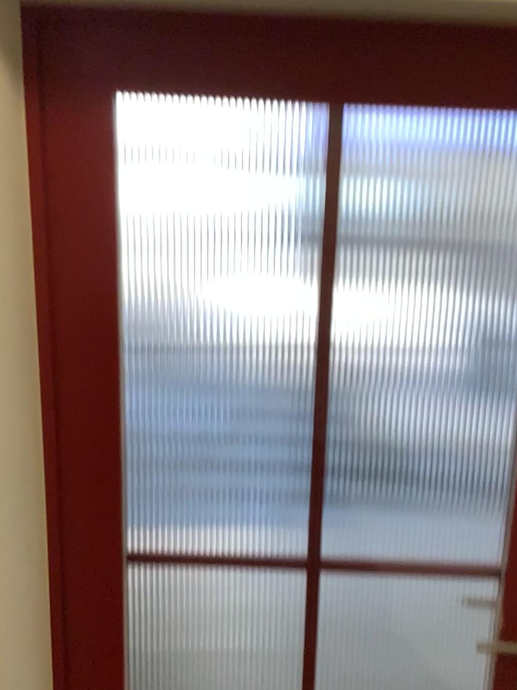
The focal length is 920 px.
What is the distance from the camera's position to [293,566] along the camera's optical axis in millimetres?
1873

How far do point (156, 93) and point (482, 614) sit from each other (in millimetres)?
1201

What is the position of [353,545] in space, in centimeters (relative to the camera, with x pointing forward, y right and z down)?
(279, 29, 61)

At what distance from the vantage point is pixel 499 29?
1.51 metres

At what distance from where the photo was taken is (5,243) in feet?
4.89

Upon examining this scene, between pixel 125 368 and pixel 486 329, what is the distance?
1255 mm

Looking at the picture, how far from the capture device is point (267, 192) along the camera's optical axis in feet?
5.40

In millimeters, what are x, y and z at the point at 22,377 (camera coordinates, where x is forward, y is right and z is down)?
(1590, -402, 56)

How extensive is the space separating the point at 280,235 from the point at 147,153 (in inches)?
10.7

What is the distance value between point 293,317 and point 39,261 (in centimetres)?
46

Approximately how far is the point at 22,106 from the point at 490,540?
199 centimetres

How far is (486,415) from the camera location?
9.54 ft

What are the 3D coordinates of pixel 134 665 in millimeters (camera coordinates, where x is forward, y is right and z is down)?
(3288, -448, 1153)

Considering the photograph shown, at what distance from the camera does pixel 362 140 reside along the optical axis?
162 cm

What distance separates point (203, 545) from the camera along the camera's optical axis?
1.84 m

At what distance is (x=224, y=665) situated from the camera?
324 centimetres

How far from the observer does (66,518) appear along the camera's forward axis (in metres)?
1.75
